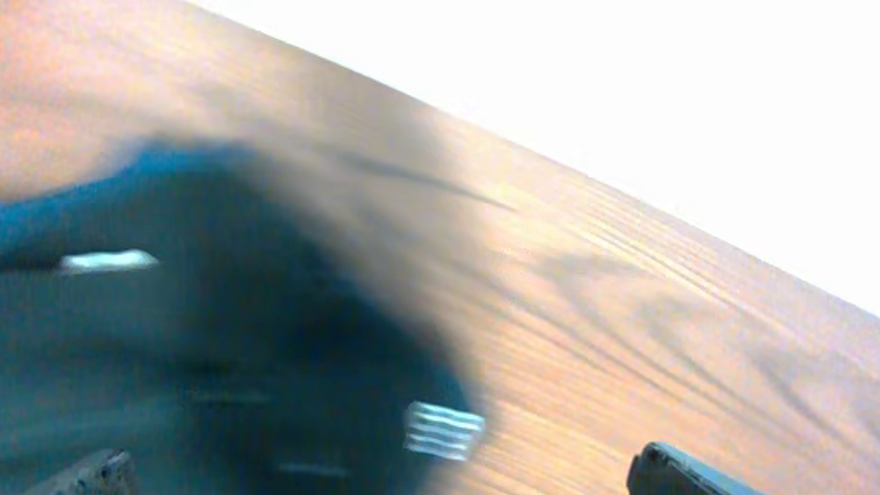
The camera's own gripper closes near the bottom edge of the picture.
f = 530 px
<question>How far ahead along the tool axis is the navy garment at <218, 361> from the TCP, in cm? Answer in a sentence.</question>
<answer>Depth-wise, along the approach, the navy garment at <218, 361> lies in front of the fingers by 20.2 centimeters.</answer>
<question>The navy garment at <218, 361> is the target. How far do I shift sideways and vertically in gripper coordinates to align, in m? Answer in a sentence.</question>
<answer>To center the navy garment at <218, 361> on the tool axis, the gripper moves 0.105 meters left and 0.113 meters down.</answer>
